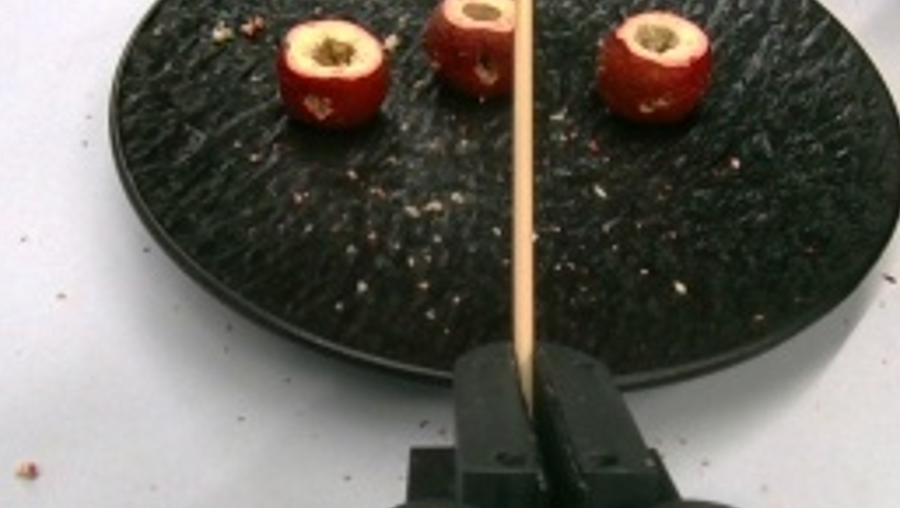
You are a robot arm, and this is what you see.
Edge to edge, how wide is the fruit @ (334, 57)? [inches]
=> Maybe 1.1 inches.
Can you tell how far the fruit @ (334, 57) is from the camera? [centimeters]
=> Its depth is about 20.8 centimeters.
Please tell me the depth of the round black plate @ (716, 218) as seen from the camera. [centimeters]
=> I'd say 19.2 centimeters.
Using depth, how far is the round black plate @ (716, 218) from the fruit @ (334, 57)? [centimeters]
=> It's about 11.1 centimeters.
